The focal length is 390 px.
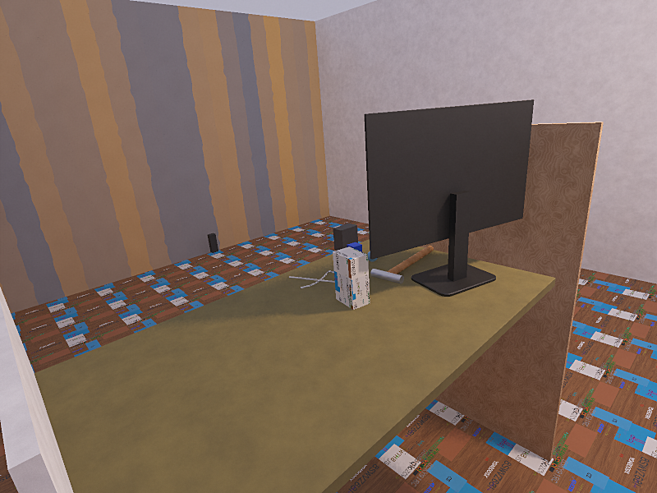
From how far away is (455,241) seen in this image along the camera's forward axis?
3.725ft

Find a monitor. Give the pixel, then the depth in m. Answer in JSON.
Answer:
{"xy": [445, 181], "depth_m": 1.092}

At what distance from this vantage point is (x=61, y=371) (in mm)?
903

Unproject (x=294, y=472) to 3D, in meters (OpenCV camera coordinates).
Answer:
(-0.053, 0.353, 0.604)

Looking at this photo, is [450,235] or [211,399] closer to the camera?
[211,399]

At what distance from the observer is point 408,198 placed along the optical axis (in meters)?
1.05

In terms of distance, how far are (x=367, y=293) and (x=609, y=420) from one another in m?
1.52

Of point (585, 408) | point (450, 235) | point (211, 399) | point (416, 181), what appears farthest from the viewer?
point (585, 408)

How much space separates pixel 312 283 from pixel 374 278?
0.20 meters

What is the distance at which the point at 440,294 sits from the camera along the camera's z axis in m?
1.12

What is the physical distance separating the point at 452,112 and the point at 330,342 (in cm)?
68.5

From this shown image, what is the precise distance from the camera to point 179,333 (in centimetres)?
102.9

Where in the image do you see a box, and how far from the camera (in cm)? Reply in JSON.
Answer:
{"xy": [351, 277], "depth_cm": 104.4}

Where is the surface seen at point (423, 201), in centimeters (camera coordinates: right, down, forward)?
(26.4, -12.5, 107.3)

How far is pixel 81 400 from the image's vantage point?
80.1 centimetres

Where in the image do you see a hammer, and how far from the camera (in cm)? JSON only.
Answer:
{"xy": [401, 267], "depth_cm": 128.5}

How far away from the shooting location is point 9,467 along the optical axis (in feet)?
0.94

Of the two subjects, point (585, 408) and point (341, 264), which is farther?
point (585, 408)

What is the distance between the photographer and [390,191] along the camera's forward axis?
39.87 inches

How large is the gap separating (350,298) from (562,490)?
47.84 inches
